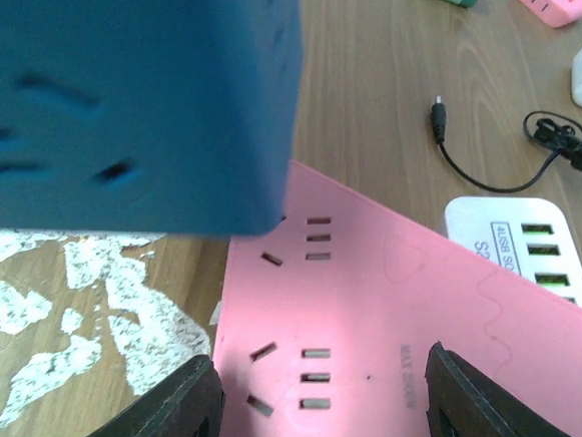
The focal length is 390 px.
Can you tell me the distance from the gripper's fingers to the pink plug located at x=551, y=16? 400 mm
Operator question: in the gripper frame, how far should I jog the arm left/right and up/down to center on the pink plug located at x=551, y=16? 205 mm to the right, 99 mm up
